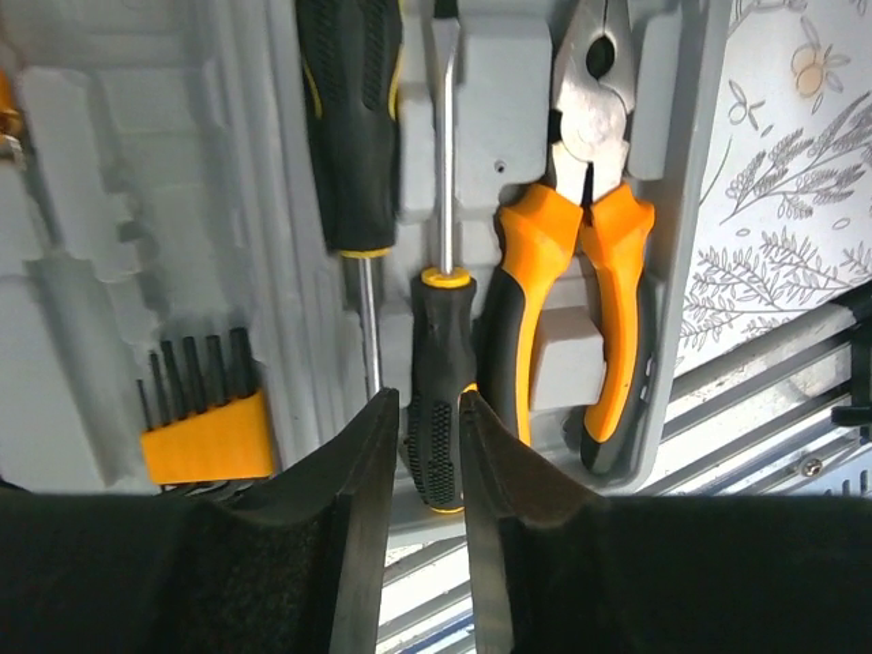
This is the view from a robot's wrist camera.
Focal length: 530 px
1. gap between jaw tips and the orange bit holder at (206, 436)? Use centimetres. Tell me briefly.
6.8 centimeters away.
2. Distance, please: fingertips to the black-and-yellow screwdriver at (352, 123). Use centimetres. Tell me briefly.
It measures 7.5 centimeters.
